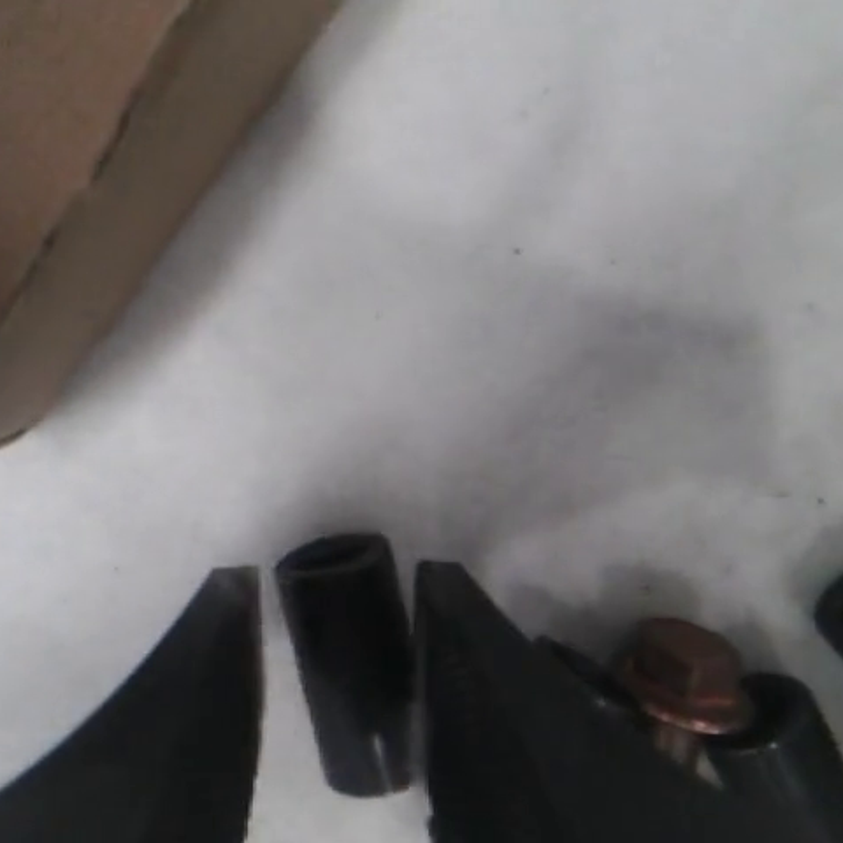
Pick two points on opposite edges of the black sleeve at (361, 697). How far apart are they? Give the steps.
Real span ≈ 3.6 cm
Endpoints: (328, 538), (382, 794)
Apparent span = √((382 - 328)² + (794 - 538)²) = 262 px
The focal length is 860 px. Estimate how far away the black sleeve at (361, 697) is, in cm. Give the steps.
Depth = focal length × real span / apparent span = 860 × 3.6 / 262 = 11.8 cm
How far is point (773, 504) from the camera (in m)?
0.15
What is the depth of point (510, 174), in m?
0.14
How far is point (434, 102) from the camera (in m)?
0.14
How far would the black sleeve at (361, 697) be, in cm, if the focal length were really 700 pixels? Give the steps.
Depth = focal length × real span / apparent span = 700 × 3.6 / 262 = 9.6 cm
